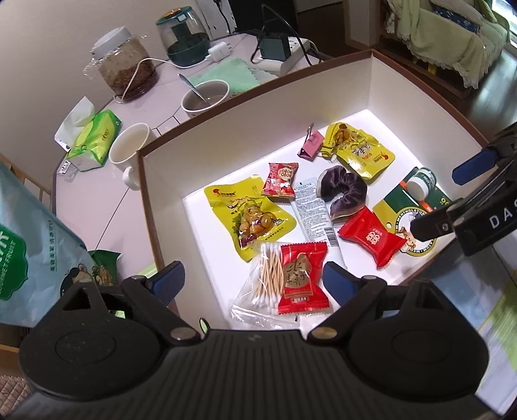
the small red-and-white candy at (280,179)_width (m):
0.035
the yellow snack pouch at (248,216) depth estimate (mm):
290
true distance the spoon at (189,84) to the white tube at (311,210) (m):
0.300
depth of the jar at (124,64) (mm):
476
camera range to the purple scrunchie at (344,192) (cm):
27.3
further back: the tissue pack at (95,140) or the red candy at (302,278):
tissue pack
